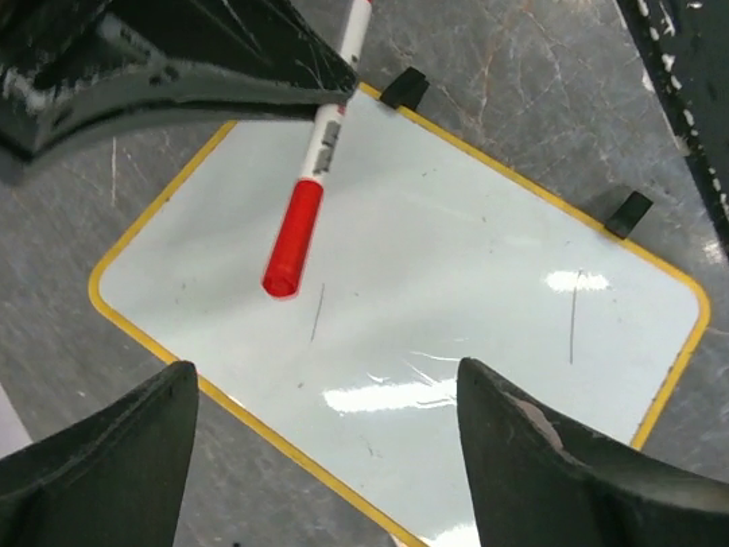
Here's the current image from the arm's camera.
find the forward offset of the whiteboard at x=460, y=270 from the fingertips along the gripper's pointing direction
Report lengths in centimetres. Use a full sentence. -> The gripper's remaining advance to be level with the whiteboard at x=460, y=270 is 14.1 cm.
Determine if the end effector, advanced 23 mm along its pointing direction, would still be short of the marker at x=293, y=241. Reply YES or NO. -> YES
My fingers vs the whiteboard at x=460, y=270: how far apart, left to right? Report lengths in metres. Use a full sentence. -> Measured sideways from the fingers, the position of the whiteboard at x=460, y=270 is 0.075 m to the right.
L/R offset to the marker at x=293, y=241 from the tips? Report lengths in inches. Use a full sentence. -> The left-right offset of the marker at x=293, y=241 with respect to the end effector is 0.4 in to the left.
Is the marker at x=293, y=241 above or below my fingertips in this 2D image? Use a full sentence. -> In the 2D image, the marker at x=293, y=241 is above the fingertips.
